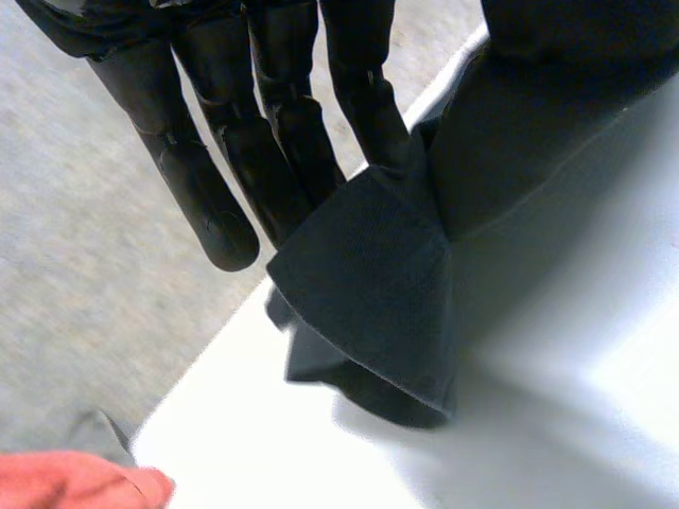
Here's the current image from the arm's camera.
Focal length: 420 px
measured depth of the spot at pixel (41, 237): 55.8 cm
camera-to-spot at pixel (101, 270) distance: 59.0 cm
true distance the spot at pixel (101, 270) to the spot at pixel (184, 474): 32.6 cm
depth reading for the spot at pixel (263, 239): 68.9 cm
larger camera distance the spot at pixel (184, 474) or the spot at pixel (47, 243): The spot at pixel (47, 243)
